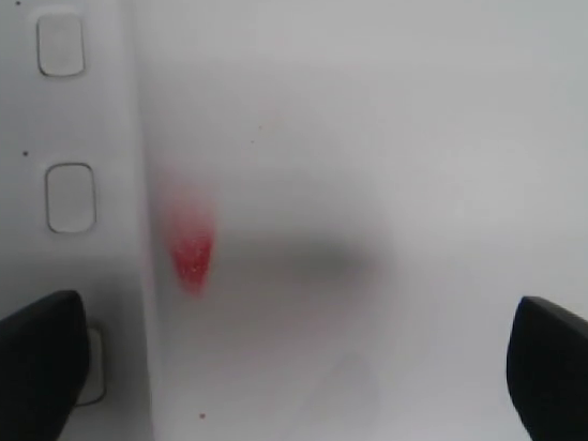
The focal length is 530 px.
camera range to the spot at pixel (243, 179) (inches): 7
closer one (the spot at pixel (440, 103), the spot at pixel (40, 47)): spot at pixel (40, 47)
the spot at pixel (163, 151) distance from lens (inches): 7
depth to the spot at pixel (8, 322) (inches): 4
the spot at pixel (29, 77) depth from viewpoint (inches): 6
